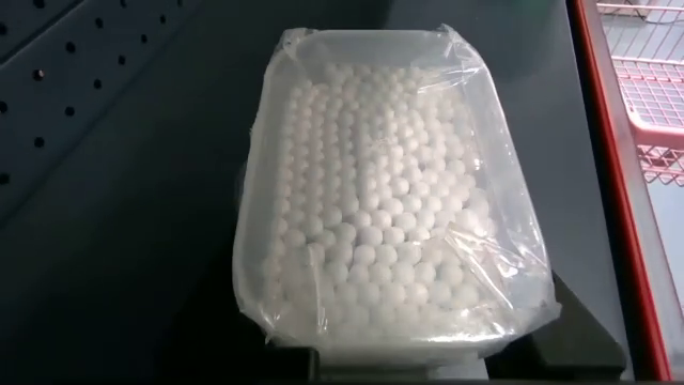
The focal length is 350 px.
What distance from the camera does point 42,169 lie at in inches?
7.83

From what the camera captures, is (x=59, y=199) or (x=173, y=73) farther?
(x=173, y=73)

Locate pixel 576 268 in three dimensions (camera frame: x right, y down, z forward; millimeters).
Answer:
(100, 31, 149)

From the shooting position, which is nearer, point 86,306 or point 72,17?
point 86,306

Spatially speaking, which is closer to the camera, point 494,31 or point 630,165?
point 630,165

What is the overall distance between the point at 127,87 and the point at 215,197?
0.120 m

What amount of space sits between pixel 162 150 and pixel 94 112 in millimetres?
55

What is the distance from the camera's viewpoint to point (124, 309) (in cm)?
15.9

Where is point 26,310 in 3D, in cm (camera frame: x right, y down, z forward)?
(-14.3, 5.3, 16.1)

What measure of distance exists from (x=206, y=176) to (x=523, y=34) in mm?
235

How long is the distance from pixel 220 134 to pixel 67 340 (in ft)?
0.420

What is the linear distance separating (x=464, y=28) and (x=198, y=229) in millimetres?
231

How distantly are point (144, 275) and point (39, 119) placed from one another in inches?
4.44

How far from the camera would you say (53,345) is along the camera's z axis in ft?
0.497

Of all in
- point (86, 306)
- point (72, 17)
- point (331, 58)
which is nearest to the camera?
point (331, 58)

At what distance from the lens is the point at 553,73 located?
0.222 m

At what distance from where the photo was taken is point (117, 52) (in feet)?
0.771

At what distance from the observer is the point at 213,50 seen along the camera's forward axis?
26.6cm

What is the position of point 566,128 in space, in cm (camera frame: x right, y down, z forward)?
(12.5, -3.7, 19.4)

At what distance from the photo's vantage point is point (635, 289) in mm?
143

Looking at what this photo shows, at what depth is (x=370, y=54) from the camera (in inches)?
4.59

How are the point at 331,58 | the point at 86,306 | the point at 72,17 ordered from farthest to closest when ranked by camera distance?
the point at 72,17
the point at 86,306
the point at 331,58

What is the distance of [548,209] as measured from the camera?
6.55 inches
